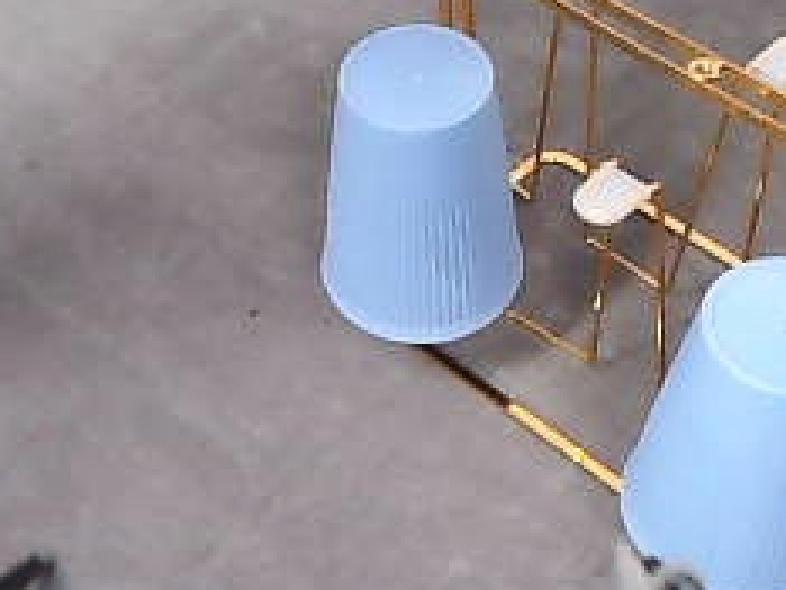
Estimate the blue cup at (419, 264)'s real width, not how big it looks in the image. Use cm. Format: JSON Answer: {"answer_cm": 6.6}
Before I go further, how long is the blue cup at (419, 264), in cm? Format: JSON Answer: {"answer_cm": 12.2}
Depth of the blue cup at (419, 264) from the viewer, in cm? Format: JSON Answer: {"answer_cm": 56.4}
